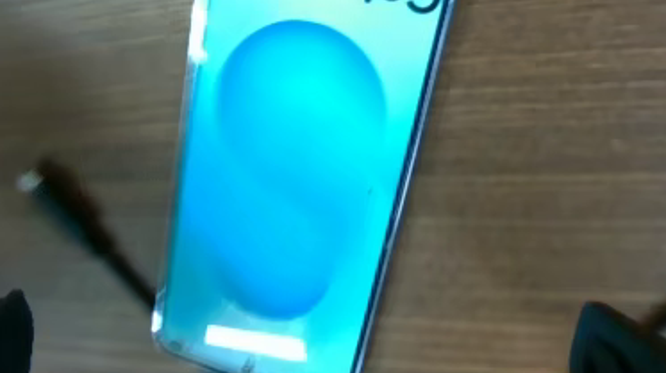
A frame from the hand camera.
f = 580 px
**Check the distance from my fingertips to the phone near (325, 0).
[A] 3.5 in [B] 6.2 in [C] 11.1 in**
[A] 3.5 in

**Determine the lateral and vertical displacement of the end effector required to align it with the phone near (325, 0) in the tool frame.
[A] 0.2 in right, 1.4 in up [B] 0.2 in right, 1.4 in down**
[A] 0.2 in right, 1.4 in up

